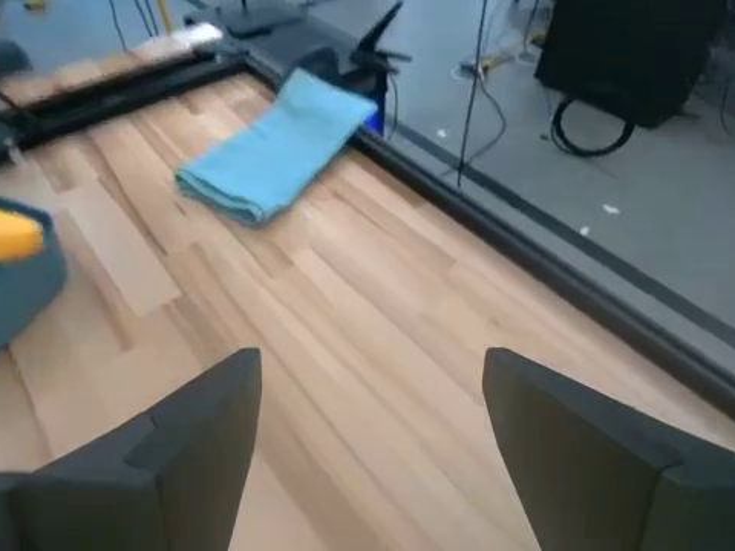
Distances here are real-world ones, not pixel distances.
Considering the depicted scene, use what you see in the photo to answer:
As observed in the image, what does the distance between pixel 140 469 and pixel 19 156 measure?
0.617 m

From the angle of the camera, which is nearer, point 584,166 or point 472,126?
point 584,166

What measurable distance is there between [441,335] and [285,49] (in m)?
0.927

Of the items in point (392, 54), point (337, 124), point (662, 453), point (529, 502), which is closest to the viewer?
point (662, 453)

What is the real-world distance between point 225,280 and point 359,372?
14.7 centimetres

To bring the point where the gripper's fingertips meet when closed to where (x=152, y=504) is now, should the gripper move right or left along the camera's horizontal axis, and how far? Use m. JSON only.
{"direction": "left", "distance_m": 0.027}

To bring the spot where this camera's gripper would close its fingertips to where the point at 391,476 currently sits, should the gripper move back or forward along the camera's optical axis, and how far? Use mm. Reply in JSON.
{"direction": "forward", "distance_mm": 217}

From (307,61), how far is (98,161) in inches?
11.06

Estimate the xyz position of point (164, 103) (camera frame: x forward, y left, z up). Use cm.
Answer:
(62.3, 26.2, 22.3)

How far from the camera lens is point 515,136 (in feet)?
6.955

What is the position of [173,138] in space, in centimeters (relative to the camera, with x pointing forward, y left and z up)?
(57.0, 22.9, 16.2)

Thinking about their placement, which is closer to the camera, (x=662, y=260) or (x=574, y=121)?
(x=662, y=260)

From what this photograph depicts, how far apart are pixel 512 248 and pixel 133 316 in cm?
33.6

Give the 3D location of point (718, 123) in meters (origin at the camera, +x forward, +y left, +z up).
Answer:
(2.223, -1.500, 0.653)

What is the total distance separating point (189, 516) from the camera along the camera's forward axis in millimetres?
64

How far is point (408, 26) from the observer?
2902 mm

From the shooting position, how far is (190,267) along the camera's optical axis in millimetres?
439

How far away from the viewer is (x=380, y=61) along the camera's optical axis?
1.056 m

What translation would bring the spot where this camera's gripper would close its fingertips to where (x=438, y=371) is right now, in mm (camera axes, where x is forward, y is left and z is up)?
(272, -51, -53)

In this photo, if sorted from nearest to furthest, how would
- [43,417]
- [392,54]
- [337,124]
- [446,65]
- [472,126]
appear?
[43,417]
[337,124]
[392,54]
[472,126]
[446,65]

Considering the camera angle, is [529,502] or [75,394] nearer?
[529,502]

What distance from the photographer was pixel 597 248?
5.524 feet

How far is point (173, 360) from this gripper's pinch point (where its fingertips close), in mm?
311

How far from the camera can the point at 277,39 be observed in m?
1.141

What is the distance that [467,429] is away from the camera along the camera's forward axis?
0.352 metres

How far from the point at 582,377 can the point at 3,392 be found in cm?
43.6

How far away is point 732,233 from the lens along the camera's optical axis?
1.764 metres
